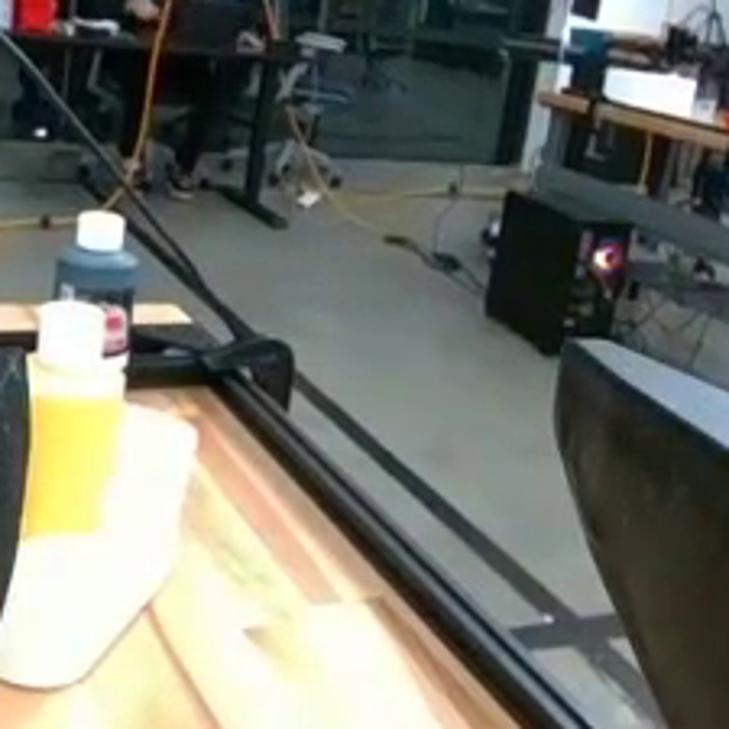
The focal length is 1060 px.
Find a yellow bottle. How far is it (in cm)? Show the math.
Location: (76, 380)
Endpoints: (70, 531), (80, 301)
Span in pixels = √((80 − 70)² + (531 − 301)²) = 230 px
True span ≈ 9.6 cm
Depth = focal length × true span ÷ span in pixels = 1060 × 9.6 ÷ 230 = 44.2 cm
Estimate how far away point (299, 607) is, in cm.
54.8
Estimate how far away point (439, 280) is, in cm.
447.1
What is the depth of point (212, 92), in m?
5.147
